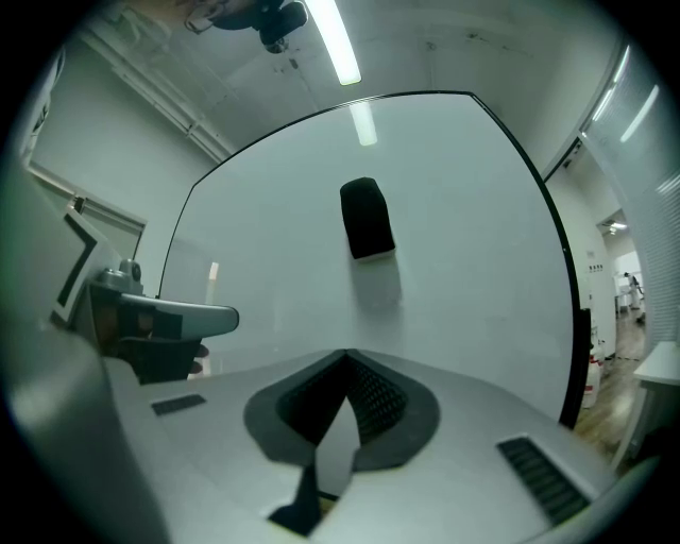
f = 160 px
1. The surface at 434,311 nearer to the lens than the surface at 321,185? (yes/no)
yes
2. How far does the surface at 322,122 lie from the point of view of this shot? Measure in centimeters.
32.7 centimetres
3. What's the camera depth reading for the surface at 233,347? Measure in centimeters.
24.7 centimetres
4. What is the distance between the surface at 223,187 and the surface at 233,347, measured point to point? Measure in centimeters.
46.9 centimetres
